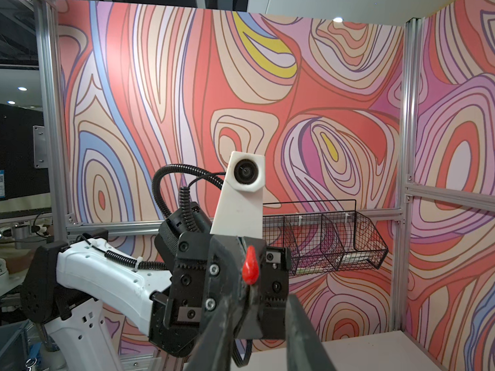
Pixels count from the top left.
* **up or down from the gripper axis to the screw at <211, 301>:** down
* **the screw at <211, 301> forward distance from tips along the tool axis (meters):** 0.044
